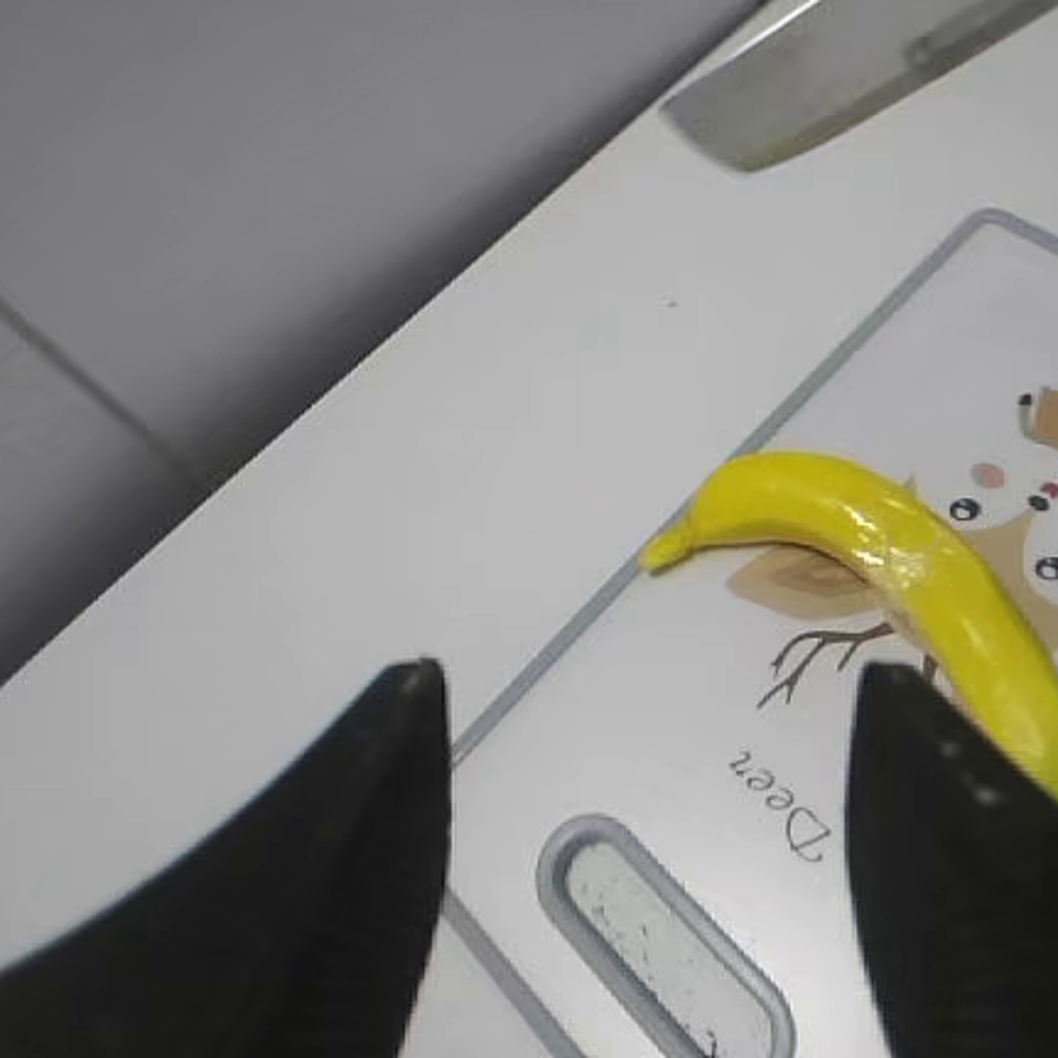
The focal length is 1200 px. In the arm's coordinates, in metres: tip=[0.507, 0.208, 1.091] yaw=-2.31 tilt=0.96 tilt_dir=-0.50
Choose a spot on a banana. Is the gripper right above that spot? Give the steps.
Banana: pixel (823, 504)
Where the gripper would land: (959, 1050)
Error right in the picture ≈ -0.022 m
Error up in the picture ≈ 0.178 m
Picture right, in the arm's axes = (cos(yaw), sin(yaw)) = (cos(-2.31), sin(-2.31)) = (-0.674, -0.739)
Picture up, in the arm's axes = (-sin(yaw), cos(yaw)) = (0.739, -0.674)
Move = error right × picture right + error up × picture up = -0.022 × (-0.674, -0.739) + 0.178 × (0.739, -0.674) = (0.146, -0.104) m
New position = tip + move = (0.507, 0.208) + (0.146, -0.104) = (0.653, 0.104) m
Length of the move = √(0.146² + (-0.104)²) = 0.179 m
Lined up (within 0.02 m)? 0.179 ≥ 0.02, so no
